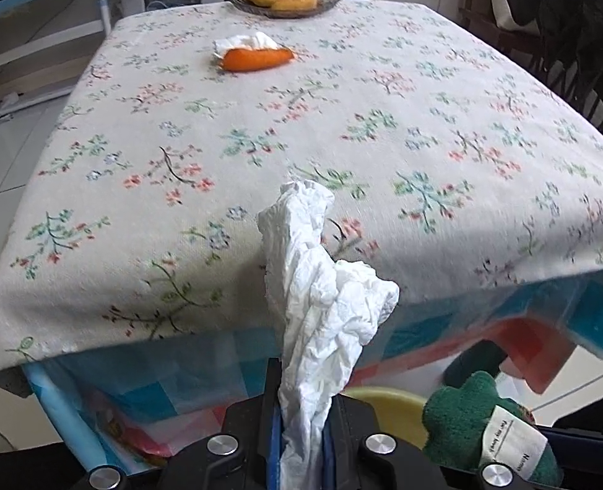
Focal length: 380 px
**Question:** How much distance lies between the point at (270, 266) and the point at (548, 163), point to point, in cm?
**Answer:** 23.1 centimetres

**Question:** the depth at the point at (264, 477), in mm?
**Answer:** 67 millimetres

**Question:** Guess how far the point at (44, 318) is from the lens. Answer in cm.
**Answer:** 15.4 centimetres

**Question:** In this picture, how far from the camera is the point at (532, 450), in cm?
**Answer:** 11.7 centimetres

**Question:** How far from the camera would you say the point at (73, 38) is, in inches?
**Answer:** 40.7 inches

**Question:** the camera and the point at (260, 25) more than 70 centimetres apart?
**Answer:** no

